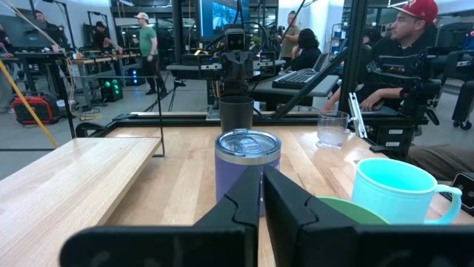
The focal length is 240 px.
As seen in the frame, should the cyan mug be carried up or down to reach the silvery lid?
up
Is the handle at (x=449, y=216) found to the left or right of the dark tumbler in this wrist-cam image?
right
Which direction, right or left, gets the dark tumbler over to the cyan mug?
right
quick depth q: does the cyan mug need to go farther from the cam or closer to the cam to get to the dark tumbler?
farther
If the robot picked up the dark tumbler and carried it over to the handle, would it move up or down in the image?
down
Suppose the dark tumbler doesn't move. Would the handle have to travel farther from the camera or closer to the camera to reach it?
farther
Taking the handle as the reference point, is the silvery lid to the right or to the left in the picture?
left
